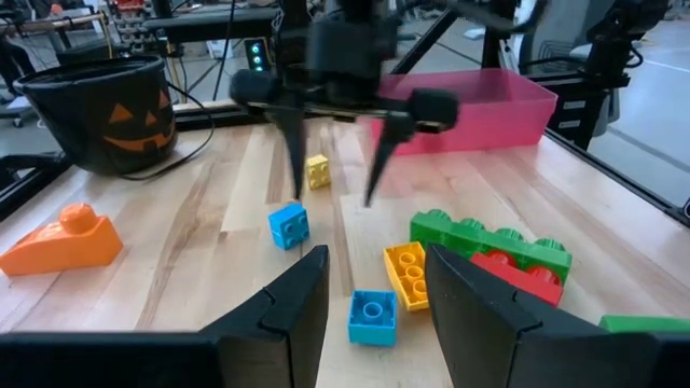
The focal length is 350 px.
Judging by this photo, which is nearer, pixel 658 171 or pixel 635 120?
pixel 658 171

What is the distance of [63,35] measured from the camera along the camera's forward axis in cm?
374.5

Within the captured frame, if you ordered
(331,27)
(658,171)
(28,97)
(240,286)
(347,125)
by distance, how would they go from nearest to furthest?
(331,27)
(240,286)
(28,97)
(347,125)
(658,171)

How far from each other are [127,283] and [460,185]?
0.357 metres

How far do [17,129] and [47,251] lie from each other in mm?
3961

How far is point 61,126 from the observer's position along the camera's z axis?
429 millimetres

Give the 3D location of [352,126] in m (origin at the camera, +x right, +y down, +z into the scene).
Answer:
(0.007, -0.120, 0.592)

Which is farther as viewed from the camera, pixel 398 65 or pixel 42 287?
pixel 398 65

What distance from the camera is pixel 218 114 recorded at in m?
0.632

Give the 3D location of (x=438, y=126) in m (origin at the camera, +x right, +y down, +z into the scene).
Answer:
(0.077, -0.061, 0.299)

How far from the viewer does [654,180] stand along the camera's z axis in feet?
6.098

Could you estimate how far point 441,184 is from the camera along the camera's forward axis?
415 mm

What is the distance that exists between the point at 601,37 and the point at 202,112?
0.744 metres

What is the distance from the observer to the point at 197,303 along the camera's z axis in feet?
0.928

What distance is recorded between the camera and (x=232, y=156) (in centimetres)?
52.0

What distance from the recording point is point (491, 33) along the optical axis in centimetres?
60.2

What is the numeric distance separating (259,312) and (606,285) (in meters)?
0.306
